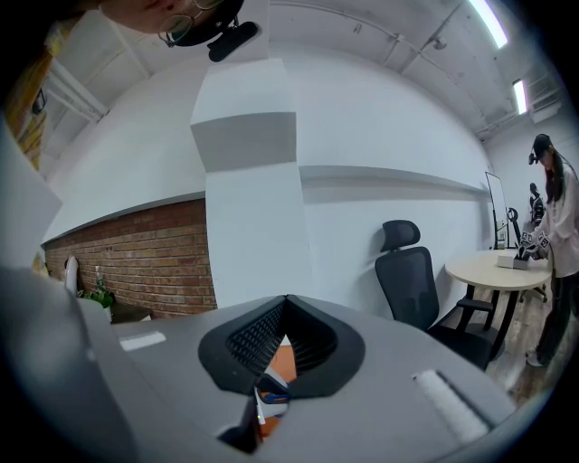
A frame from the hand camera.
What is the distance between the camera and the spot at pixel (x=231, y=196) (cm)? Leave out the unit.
52.5

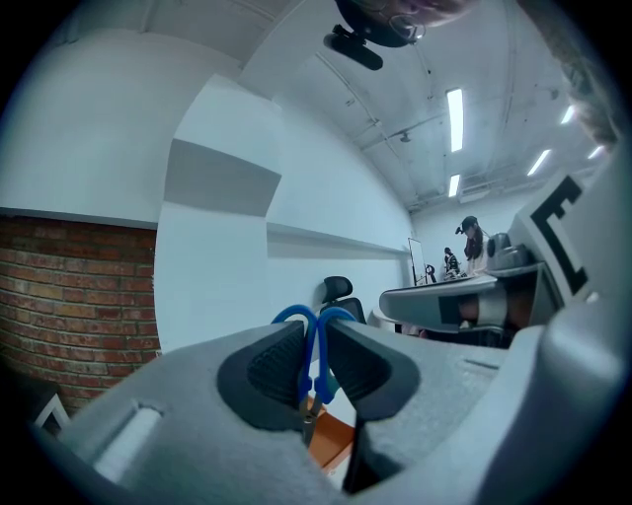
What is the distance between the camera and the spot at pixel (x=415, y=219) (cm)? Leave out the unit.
432.5

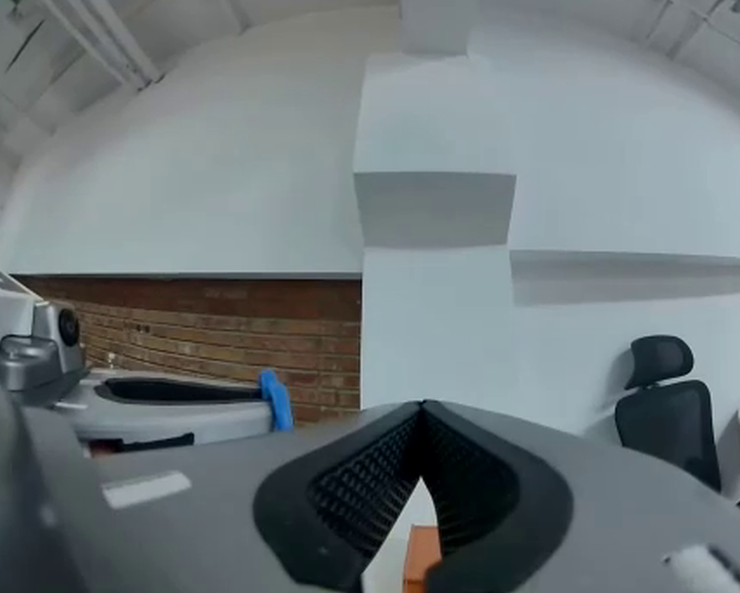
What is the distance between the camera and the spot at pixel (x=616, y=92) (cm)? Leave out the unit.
65.6

